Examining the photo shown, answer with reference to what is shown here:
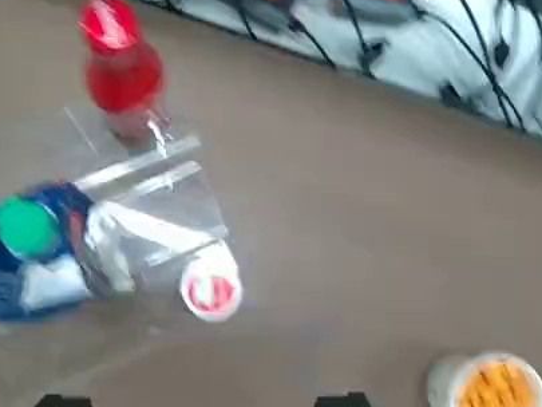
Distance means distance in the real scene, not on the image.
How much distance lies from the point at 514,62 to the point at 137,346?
0.58 m

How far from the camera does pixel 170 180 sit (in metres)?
0.59

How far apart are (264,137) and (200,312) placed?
237 mm

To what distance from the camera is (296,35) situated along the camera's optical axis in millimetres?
635

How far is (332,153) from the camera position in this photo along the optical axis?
24.89 inches

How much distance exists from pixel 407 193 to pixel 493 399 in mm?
254

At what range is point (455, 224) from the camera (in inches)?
25.68

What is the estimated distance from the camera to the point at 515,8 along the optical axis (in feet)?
2.25

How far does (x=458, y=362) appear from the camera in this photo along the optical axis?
602mm

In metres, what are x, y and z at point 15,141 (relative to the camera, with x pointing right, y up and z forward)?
(-0.286, 0.070, 0.566)

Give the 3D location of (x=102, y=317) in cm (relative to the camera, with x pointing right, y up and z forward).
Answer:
(-19.0, -12.9, 56.4)

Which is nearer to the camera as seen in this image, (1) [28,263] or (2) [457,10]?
(1) [28,263]

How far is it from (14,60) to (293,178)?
344 mm

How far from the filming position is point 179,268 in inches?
22.99

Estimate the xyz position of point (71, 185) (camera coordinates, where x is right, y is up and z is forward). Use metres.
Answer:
(-0.129, 0.012, 0.328)

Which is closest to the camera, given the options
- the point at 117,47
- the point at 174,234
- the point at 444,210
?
the point at 117,47

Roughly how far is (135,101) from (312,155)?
33.4cm

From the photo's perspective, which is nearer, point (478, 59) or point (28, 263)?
point (28, 263)

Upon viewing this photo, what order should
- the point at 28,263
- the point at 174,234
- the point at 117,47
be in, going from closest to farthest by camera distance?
the point at 117,47
the point at 28,263
the point at 174,234

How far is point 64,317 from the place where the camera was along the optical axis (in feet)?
1.82

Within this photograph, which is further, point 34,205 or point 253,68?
point 253,68

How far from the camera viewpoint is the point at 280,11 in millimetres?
614

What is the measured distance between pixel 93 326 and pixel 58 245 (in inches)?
11.79
